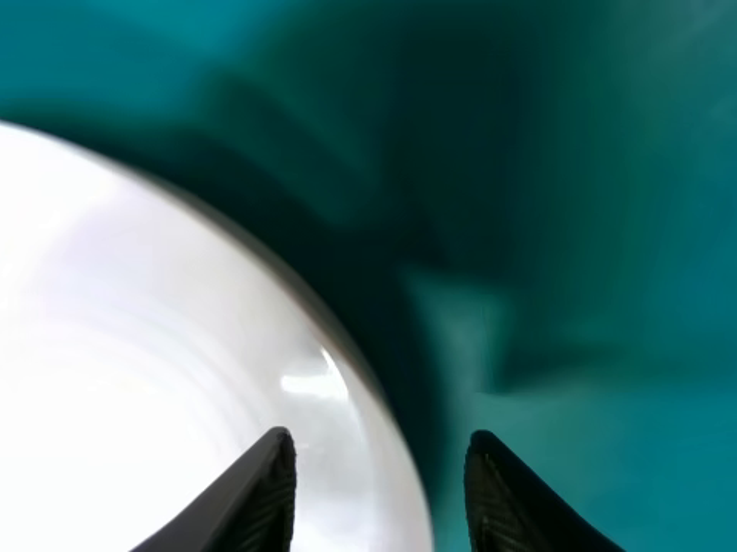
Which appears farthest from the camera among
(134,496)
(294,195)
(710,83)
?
(134,496)

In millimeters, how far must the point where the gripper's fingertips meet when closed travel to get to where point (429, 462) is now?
32

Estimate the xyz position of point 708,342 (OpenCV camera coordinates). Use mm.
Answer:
(64, 13, 92)

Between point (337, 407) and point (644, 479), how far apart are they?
69 mm

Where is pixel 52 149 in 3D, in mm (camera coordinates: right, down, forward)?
(-63, -26, 101)

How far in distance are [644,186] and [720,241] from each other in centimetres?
1.7

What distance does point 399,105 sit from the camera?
92 millimetres

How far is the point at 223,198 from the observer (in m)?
0.109

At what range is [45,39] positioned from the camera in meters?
0.107

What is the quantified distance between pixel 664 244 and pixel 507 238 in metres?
0.027

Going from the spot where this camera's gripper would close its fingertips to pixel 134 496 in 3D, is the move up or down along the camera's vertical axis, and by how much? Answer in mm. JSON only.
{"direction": "down", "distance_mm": 24}

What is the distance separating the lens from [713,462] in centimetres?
10.1

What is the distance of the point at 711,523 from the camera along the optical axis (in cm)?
10.7

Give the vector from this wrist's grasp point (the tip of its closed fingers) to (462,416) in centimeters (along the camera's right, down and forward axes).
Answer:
(2.0, -0.2, 1.9)

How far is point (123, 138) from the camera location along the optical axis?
11.1 cm

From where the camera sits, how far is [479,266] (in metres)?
0.099

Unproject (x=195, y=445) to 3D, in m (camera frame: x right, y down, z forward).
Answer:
(-0.042, 0.041, 0.121)

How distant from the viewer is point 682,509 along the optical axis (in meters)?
0.107

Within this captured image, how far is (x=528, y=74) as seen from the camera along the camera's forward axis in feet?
0.275

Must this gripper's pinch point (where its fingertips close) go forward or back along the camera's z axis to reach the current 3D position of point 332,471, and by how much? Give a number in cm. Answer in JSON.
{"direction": "forward", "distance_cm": 1.9}

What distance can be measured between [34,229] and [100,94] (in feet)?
0.107

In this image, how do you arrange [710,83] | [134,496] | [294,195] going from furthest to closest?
[134,496], [294,195], [710,83]

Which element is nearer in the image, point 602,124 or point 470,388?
point 602,124

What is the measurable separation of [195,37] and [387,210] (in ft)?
0.166

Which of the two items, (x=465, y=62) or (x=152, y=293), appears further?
(x=152, y=293)
